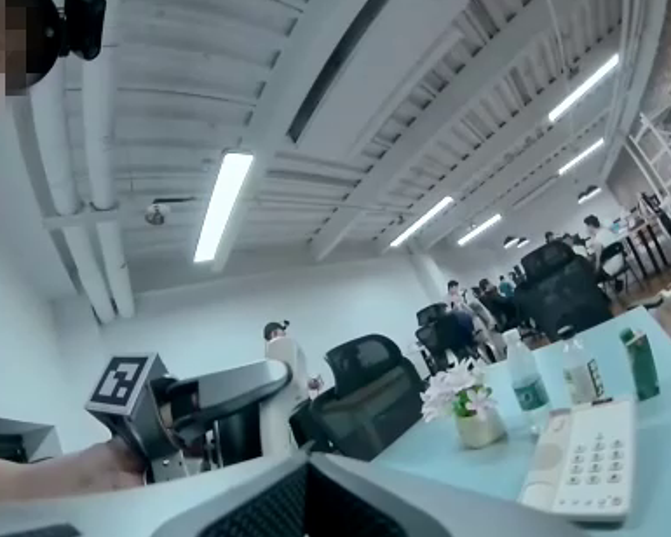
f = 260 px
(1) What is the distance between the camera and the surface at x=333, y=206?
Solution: 372.3 centimeters
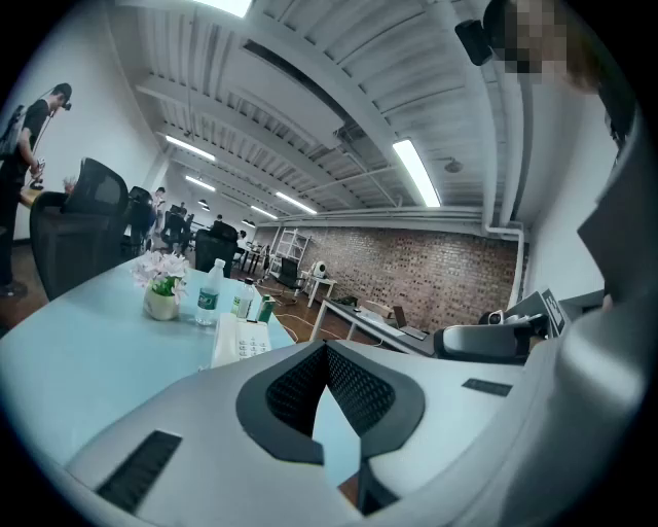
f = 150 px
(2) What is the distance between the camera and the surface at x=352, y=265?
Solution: 404.9 centimeters
